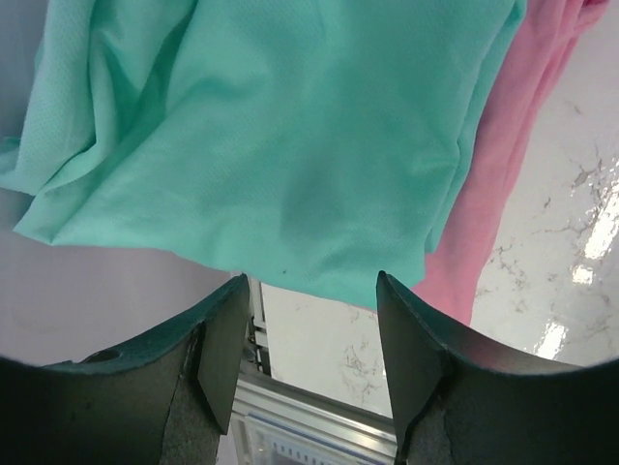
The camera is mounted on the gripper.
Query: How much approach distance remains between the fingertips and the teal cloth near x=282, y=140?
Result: 5.3 centimeters
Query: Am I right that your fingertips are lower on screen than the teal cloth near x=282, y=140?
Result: yes
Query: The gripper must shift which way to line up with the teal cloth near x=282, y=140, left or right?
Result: left
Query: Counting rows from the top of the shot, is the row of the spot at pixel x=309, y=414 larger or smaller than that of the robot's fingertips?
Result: larger
